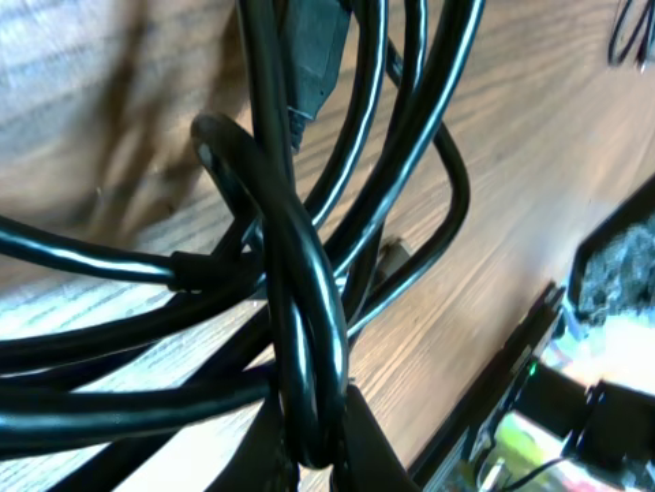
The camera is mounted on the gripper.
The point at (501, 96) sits 0.210 meters from the camera.
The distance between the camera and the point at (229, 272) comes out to 0.080 meters.
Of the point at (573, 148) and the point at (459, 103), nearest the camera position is the point at (459, 103).
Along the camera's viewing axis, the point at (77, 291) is 0.090 meters out.
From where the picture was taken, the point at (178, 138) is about 0.093 meters away.
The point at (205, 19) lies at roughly 0.087 meters from the camera.
